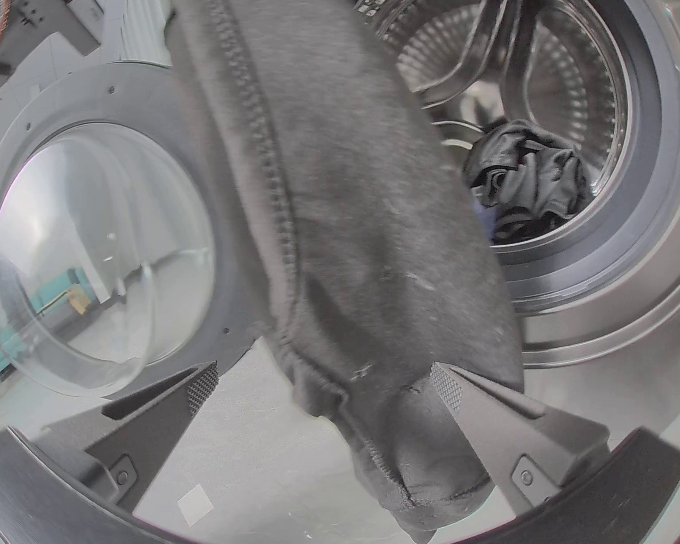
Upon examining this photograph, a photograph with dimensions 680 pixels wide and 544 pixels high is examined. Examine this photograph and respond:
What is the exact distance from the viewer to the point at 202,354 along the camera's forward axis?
25.6 cm

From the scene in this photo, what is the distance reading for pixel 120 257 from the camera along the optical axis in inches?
7.37

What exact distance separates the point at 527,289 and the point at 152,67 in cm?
40.6

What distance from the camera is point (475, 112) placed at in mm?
295

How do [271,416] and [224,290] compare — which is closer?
[224,290]

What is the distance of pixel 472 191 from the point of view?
0.29 m

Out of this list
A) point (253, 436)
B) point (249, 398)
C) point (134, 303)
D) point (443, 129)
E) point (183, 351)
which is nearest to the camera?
point (134, 303)

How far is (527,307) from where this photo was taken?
157mm

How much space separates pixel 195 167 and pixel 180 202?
4.0 centimetres

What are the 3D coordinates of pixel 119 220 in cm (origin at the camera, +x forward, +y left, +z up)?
(17.5, 23.1, 5.0)

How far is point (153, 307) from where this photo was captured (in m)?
0.22

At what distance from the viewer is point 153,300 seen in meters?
0.22

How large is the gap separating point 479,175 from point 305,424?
1.756ft

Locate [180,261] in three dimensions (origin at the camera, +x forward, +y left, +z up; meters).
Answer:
(0.215, 0.172, 0.009)

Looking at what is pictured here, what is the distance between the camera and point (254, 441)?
412 millimetres

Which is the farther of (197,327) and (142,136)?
(197,327)

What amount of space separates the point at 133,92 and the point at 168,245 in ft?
0.56
